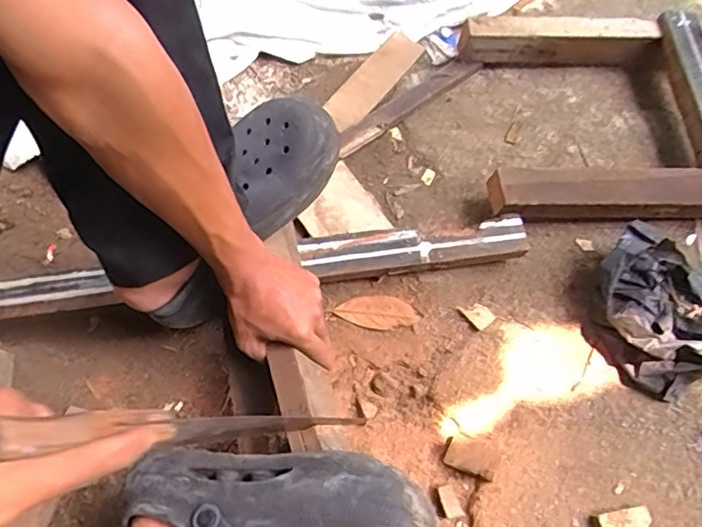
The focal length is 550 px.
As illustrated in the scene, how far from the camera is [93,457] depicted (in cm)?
25.5

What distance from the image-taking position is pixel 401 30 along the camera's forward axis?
92.8cm

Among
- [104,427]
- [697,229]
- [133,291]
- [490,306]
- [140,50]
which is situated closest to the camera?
[104,427]

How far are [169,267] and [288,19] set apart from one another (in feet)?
1.958

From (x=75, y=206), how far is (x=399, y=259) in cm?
39.0

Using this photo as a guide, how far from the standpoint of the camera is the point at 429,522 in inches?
16.93

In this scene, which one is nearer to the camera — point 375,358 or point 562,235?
point 375,358

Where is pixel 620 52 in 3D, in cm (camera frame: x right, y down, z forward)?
(42.5, -33.3, 88.1)

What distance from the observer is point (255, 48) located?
885 mm

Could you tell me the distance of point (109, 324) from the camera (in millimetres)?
697

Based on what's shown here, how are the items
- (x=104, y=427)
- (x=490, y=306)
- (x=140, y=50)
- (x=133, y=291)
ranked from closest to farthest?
1. (x=104, y=427)
2. (x=140, y=50)
3. (x=133, y=291)
4. (x=490, y=306)

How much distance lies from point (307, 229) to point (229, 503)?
385 millimetres

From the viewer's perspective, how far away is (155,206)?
1.310 feet

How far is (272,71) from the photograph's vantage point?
2.880 ft

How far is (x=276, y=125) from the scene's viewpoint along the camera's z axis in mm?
528

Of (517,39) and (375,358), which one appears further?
(517,39)

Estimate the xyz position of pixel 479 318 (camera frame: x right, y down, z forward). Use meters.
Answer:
(0.162, 0.069, 0.706)

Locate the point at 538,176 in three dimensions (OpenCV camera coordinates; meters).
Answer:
(0.243, -0.113, 0.725)

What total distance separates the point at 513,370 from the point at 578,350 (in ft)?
0.294

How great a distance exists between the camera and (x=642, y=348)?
638mm

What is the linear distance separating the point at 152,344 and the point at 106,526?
21.1 centimetres

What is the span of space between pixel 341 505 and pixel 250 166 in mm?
312

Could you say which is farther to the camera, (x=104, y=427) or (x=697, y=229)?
(x=697, y=229)
